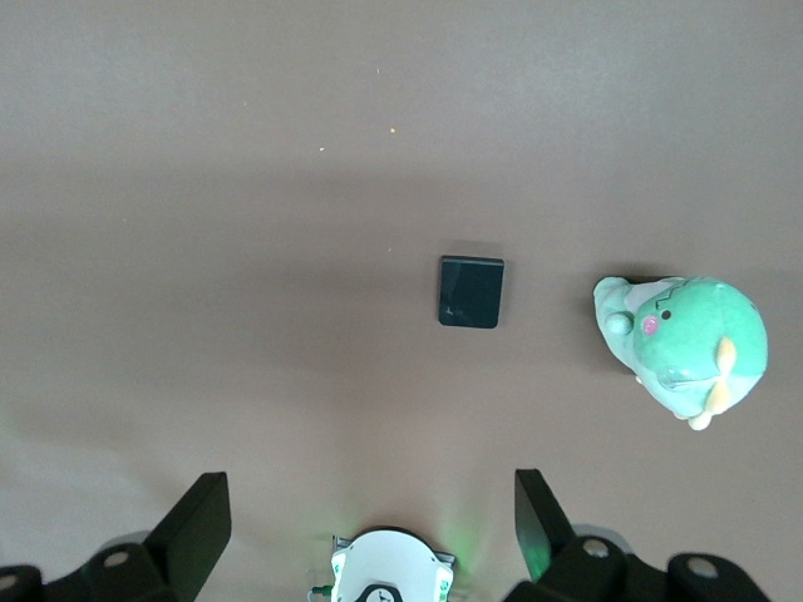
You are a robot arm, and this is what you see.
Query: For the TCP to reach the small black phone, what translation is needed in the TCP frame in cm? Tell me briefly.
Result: 9.5cm right, 2.7cm up and 41.5cm forward.
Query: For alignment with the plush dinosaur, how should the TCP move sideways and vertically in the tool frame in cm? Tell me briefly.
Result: 24.4cm right and 0.2cm up in the gripper frame.
